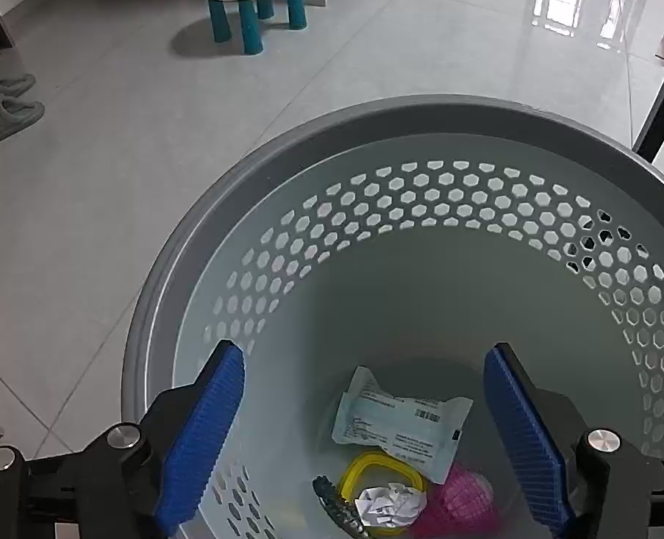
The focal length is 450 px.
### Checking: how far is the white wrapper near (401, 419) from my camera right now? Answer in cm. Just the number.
34.5

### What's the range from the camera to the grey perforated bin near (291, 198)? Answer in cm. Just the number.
22.0

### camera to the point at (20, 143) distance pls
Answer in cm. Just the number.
98.2

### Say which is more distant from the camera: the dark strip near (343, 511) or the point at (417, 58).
point at (417, 58)

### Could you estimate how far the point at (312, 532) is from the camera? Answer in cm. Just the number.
30.5

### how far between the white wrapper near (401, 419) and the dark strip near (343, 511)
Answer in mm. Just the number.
89

